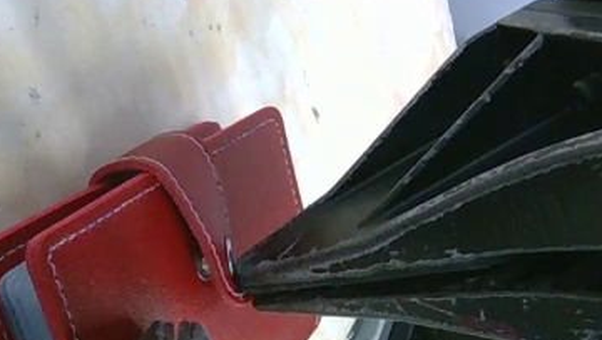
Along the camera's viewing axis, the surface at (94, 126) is 16.9 centimetres out.
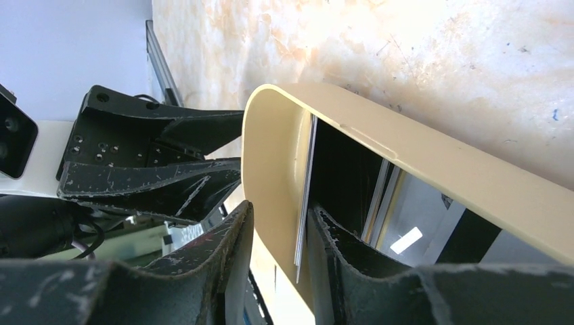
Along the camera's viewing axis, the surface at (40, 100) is 65.8 centimetres out.
